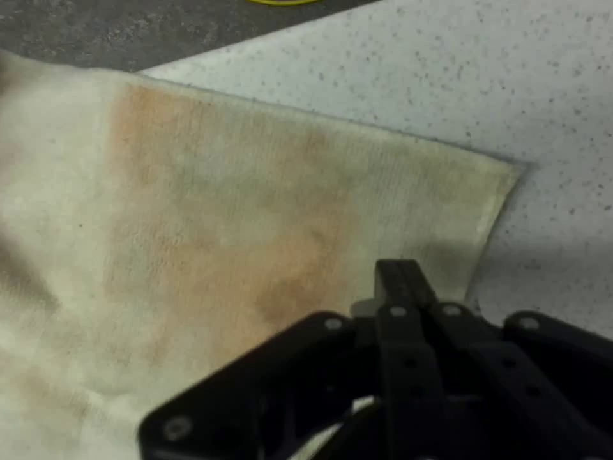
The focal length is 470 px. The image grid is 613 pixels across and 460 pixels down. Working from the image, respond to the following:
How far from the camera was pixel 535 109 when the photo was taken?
0.584 feet

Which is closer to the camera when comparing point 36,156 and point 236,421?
point 236,421

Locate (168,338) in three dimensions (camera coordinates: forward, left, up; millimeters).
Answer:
(228, 67, -53)

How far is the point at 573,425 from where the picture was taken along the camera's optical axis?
0.08 meters

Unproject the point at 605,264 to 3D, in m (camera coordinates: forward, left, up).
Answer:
(0.195, -0.125, -0.014)

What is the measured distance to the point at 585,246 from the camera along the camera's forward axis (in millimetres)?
194

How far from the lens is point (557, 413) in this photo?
82 mm

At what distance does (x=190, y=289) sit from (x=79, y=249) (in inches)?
2.15

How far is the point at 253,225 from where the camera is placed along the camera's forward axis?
205 millimetres

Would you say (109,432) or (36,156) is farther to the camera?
(109,432)

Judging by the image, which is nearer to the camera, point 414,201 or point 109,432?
point 414,201

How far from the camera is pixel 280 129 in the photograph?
0.19 metres

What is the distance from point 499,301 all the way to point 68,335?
206 millimetres

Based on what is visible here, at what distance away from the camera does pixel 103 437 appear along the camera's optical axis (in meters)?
0.25

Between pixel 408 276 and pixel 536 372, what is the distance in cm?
6.0

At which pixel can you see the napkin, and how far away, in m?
(230,211), 0.204 m

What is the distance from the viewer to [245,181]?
198mm

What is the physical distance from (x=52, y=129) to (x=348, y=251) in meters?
0.14
